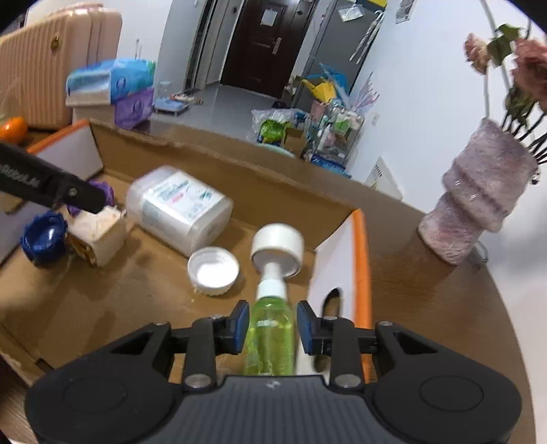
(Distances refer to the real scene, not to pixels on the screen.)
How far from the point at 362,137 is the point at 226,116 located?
179.5cm

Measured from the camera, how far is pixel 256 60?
11.355 feet

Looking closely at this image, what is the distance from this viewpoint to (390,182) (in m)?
1.032

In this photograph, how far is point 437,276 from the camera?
1.052 ft

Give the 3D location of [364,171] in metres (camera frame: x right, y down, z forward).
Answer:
(0.532, -0.446, 1.400)

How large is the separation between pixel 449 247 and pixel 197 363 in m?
0.416

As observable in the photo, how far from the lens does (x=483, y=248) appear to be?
16.47 inches

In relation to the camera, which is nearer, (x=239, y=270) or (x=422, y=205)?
(x=239, y=270)

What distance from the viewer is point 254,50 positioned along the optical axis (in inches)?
131.00

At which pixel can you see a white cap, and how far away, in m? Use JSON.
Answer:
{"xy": [277, 250], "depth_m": 0.203}

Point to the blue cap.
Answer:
(44, 239)

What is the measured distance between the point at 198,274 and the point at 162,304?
0.038 metres

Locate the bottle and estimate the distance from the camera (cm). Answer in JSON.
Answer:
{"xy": [272, 332], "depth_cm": 15.6}

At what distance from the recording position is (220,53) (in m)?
3.218

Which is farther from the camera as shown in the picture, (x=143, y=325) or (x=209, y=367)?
(x=143, y=325)

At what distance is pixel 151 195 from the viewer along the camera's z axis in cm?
19.4

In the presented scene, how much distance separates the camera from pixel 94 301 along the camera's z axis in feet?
0.519

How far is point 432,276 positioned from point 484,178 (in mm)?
167

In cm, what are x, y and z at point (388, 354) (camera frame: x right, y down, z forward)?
(3.5, 3.4, 6.9)

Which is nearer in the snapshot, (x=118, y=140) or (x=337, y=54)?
(x=118, y=140)
